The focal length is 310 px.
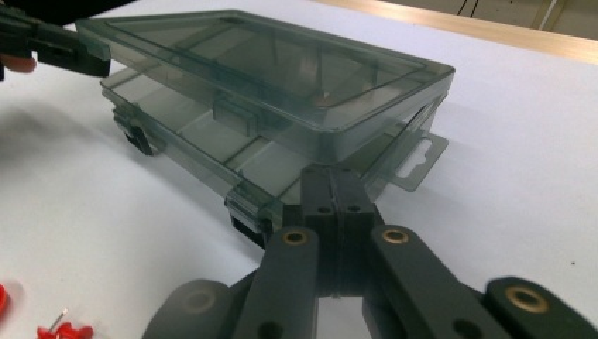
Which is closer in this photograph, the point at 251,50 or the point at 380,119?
the point at 380,119

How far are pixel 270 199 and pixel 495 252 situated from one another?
11.5 cm

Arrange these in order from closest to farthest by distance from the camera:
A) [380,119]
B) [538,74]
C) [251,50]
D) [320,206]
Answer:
[320,206]
[380,119]
[251,50]
[538,74]

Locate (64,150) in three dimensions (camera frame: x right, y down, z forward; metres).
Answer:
(-0.177, -0.014, 0.231)

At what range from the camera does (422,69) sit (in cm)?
18.3

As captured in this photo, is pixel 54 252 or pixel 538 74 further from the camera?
pixel 538 74

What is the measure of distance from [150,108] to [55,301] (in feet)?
0.38

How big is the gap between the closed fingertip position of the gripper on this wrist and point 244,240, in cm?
7.2

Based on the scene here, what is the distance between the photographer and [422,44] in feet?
0.97

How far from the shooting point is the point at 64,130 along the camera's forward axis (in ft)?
0.81

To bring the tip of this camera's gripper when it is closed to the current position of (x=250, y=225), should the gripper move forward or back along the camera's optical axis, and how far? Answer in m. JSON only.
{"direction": "forward", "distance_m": 0.030}

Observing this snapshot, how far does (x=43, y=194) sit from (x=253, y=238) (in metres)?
0.15

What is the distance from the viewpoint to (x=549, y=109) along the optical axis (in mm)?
219

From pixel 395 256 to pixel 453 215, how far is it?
0.405ft

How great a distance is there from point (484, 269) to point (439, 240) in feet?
0.07

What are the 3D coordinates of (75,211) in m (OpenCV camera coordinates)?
(-0.138, 0.026, 0.188)

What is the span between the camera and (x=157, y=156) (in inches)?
8.54

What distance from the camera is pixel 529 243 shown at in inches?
5.97

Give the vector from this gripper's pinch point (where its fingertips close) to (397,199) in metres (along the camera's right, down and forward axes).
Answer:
(0.048, 0.011, 0.064)

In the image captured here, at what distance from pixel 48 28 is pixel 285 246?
23.3 cm

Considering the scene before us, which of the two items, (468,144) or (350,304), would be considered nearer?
(350,304)

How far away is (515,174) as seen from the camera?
0.18m

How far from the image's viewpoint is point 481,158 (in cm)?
19.3

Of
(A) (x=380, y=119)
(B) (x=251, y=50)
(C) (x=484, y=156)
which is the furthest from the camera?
(B) (x=251, y=50)

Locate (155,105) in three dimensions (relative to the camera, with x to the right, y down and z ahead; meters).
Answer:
(-0.093, -0.042, 0.200)

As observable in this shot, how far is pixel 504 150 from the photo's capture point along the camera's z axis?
0.643 ft

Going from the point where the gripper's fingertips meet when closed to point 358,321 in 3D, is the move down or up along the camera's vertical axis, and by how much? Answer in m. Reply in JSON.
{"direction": "down", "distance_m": 0.059}
